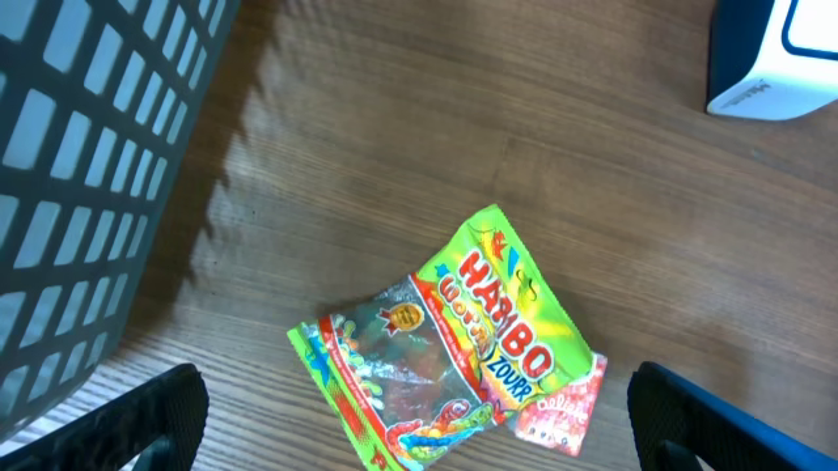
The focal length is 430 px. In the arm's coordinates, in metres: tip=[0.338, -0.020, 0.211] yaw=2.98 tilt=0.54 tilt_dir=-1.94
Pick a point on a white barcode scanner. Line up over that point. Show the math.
White barcode scanner: pixel (773, 83)
Spot straight below the gripper: (383, 305)
Error right in the image: about 0.280 m
Error up in the image: about 0.162 m
Image right, in the arm's axes = (cos(yaw), sin(yaw)) = (cos(2.98), sin(2.98)) = (-0.987, 0.161)
Image up, in the arm's axes = (-sin(yaw), cos(yaw)) = (-0.161, -0.987)
Move = error right * image right + error up * image up = 0.280 * (-0.987, 0.161) + 0.162 * (-0.161, -0.987) = (-0.302, -0.115) m
Target = tip + move = (0.338, -0.020) + (-0.302, -0.115) = (0.036, -0.135) m
Distance to move = sqrt((-0.302)^2 + (-0.115)^2) = 0.323 m
Lined up to begin with (within 0.02 m)? 0.323 >= 0.02, so no
